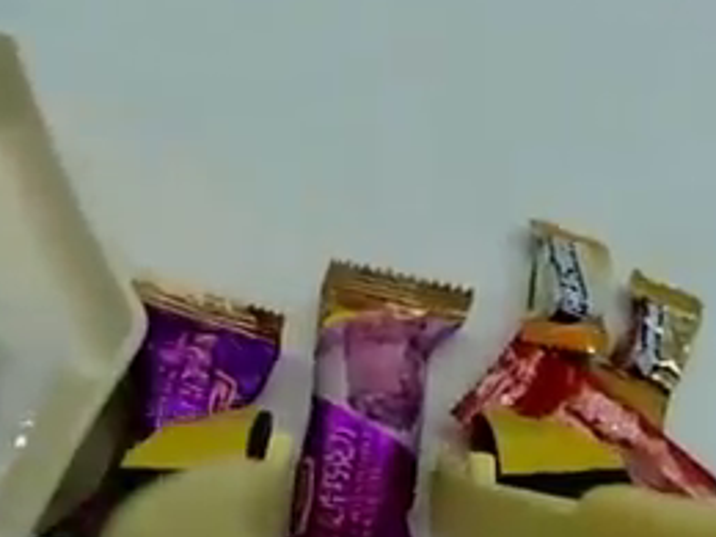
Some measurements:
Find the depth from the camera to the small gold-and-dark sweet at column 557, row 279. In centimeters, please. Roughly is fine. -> 15
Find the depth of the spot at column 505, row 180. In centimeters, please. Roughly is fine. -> 18
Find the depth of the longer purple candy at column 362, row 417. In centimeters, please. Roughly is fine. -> 12
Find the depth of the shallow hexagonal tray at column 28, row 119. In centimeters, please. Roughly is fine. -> 15
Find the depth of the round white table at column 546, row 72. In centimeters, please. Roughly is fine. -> 20
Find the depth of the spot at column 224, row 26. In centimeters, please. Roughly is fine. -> 20
